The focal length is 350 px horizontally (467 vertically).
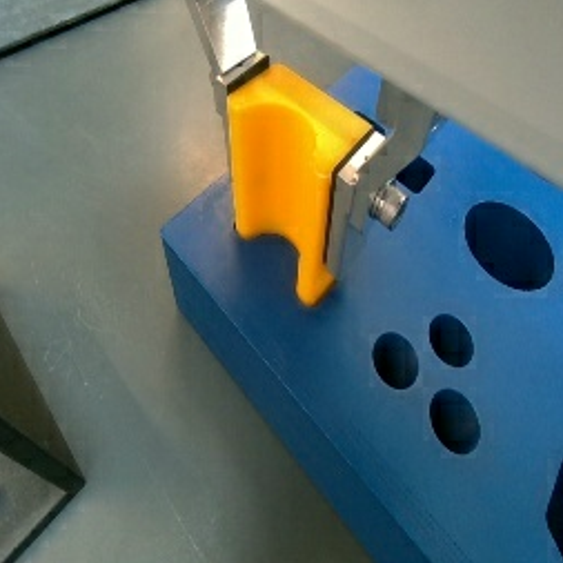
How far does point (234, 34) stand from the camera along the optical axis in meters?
0.127

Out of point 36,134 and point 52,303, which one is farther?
point 36,134

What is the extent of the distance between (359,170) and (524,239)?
0.129 meters

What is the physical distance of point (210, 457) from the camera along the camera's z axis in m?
0.162

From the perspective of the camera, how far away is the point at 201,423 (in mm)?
169

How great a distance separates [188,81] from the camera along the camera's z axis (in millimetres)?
294

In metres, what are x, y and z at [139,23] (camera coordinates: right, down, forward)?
(-0.138, -0.188, 0.331)

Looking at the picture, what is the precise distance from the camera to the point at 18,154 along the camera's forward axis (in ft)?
0.792

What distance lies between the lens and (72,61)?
295 millimetres

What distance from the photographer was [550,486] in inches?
4.74

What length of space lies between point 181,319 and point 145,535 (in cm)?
8.0

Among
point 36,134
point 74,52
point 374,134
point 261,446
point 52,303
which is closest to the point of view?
point 374,134

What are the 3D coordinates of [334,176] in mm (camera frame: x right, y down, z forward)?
(17, -25, 110)

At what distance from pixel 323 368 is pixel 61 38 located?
1.110 ft

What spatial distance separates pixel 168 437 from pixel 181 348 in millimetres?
36

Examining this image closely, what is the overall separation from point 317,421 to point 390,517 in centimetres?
3.2

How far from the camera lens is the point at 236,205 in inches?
5.97

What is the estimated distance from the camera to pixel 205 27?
12.1cm

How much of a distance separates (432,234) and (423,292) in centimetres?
2.8

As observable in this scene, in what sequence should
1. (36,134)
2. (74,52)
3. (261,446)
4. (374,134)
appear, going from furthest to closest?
1. (74,52)
2. (36,134)
3. (261,446)
4. (374,134)

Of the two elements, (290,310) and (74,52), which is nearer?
(290,310)

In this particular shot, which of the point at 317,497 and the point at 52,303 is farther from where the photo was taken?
the point at 52,303

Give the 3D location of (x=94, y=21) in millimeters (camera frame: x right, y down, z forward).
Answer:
(-180, -188, 326)
